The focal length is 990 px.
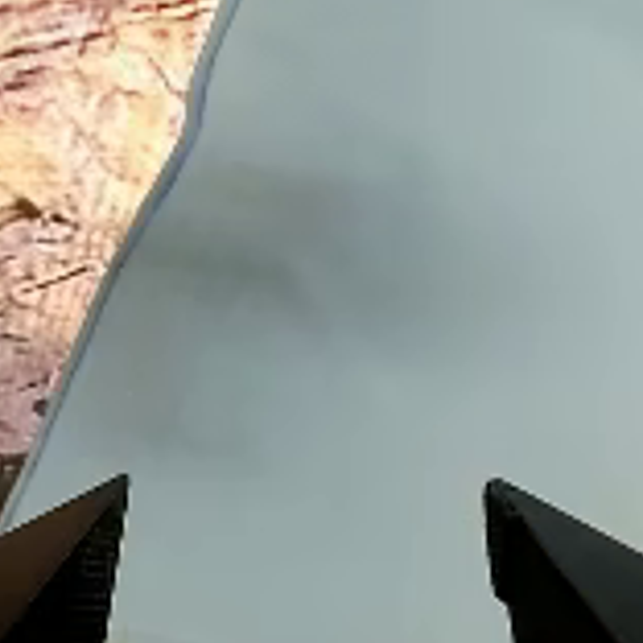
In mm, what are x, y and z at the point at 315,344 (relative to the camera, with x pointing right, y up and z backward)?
(-2, -6, -266)

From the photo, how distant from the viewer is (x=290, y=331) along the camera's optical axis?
263 mm

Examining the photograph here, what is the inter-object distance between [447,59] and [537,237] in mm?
56

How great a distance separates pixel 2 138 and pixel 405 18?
10.1 centimetres

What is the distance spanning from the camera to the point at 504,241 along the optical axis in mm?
273

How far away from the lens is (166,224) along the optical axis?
24.5cm

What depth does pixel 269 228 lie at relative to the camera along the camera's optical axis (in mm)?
252

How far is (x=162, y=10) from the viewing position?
8.94 inches

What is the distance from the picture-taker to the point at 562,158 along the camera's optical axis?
0.27 m

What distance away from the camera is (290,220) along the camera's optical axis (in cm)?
25.3

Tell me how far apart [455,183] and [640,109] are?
0.185 feet

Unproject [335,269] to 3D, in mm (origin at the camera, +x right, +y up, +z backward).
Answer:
(4, 14, -261)

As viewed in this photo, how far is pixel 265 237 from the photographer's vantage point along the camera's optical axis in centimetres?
25.2

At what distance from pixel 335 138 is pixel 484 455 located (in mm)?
105

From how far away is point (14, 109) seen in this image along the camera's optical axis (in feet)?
0.74

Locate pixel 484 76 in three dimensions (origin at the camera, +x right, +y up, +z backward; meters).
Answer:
(0.042, 0.063, -0.256)
